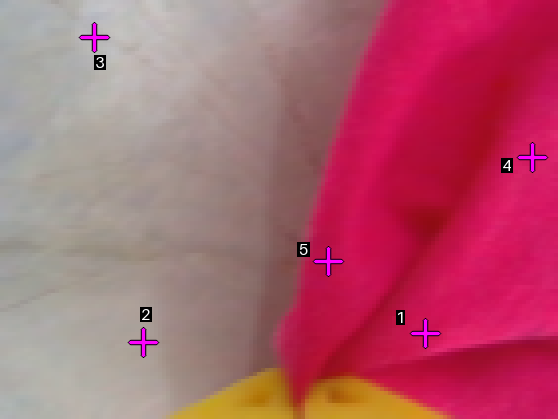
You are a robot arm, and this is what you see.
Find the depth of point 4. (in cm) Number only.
14.1

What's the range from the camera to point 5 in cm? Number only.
11.1

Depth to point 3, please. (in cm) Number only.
10.4

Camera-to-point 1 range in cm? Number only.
13.2

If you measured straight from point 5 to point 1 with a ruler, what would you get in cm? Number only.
3.8

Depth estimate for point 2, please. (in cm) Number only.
12.5

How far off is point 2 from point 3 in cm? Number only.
6.5

